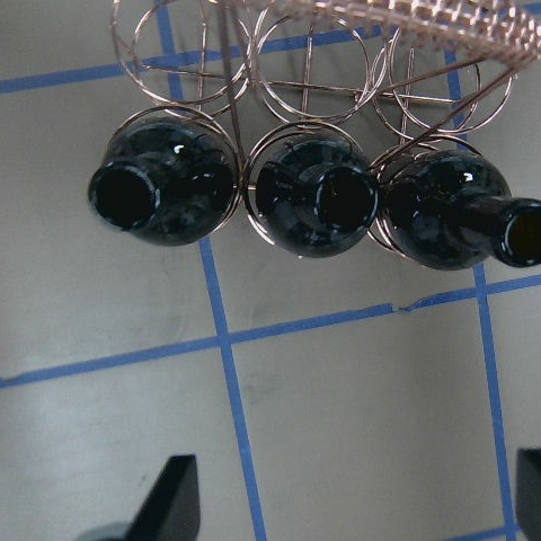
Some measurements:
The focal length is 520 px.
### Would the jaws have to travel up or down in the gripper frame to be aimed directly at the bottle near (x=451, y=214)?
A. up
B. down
A. up

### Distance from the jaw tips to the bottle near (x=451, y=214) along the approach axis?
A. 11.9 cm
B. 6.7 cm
A. 11.9 cm

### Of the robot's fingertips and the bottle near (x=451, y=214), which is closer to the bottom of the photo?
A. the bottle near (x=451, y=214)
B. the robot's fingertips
B. the robot's fingertips

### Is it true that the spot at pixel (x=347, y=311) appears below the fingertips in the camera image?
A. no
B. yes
A. no

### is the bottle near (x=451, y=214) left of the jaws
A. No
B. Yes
A. No

